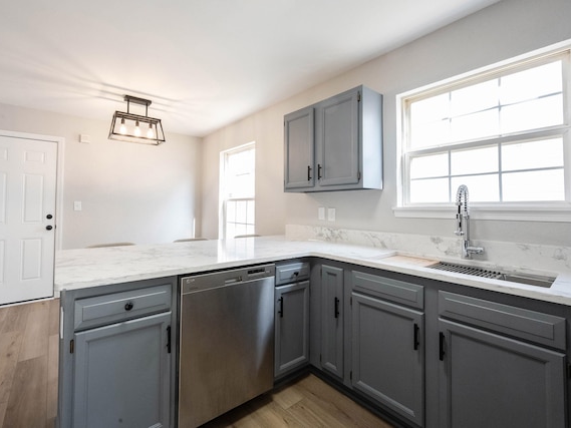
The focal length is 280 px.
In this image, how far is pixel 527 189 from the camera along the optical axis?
1.70 metres

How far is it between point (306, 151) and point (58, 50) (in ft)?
7.16

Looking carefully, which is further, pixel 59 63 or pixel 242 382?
pixel 59 63

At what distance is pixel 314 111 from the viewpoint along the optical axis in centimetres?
242

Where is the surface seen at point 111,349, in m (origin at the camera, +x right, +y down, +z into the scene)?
(-0.79, 0.61, 1.22)

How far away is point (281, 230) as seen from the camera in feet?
10.9

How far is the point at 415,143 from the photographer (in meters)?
2.22

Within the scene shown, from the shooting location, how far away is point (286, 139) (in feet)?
8.75

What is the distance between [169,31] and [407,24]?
1691 mm

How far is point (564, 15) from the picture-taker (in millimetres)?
1539

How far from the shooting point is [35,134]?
342 cm

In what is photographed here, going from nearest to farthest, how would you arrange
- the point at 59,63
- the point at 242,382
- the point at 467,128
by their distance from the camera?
the point at 242,382, the point at 467,128, the point at 59,63

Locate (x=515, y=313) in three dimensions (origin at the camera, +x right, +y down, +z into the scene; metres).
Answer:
(0.94, 0.41, 1.17)

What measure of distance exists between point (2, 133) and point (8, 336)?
7.86 ft

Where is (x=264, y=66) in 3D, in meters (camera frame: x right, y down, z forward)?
(-0.20, -1.34, 2.50)

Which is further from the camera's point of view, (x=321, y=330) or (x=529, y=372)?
(x=321, y=330)

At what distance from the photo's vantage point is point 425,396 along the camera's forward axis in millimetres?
1452

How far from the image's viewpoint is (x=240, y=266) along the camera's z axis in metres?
1.64

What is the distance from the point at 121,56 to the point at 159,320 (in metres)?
2.20

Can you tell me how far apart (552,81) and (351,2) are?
1249 mm

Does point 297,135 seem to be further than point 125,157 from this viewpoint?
No

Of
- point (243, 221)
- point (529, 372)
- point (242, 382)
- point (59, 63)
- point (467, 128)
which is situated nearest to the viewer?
point (529, 372)

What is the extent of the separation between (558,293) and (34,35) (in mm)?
3414
